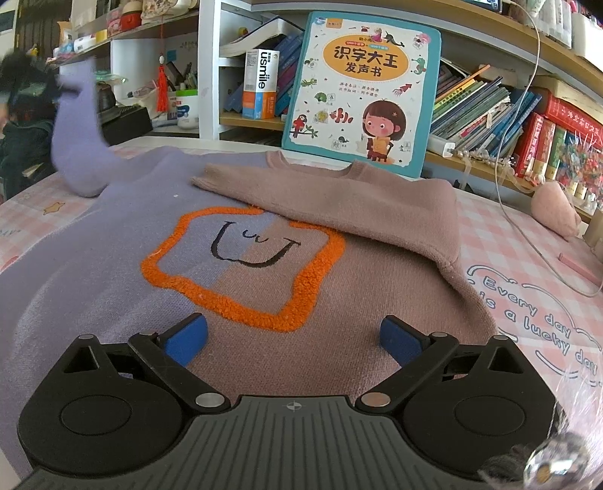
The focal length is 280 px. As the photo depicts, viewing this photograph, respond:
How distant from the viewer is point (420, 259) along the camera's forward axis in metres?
0.216

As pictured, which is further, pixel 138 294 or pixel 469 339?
pixel 138 294

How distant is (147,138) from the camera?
1.831 feet

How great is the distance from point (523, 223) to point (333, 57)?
0.418 meters

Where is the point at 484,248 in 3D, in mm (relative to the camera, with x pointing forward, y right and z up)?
(259, 213, 2)

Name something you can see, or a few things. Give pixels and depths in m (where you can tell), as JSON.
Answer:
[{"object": "bookshelf", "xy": [490, 105], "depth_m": 0.377}, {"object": "pink plush", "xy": [554, 210]}, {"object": "pink checked table", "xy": [528, 264], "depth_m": 0.239}, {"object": "white cable", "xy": [519, 230]}]

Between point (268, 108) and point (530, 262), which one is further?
point (268, 108)

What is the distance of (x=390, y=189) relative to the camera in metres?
0.311

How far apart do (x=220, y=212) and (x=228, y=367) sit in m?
0.166

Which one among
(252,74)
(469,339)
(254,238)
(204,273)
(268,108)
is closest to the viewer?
(469,339)

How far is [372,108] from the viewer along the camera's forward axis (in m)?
0.408

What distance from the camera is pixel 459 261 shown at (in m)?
0.215

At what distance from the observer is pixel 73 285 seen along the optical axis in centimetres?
16.4

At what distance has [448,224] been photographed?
0.229 metres

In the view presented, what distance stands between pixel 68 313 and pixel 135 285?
5.5 centimetres

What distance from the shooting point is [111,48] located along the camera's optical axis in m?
0.540

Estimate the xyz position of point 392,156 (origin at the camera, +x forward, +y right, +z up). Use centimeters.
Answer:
(41.8, 16.5, 15.3)

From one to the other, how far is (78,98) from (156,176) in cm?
16.9
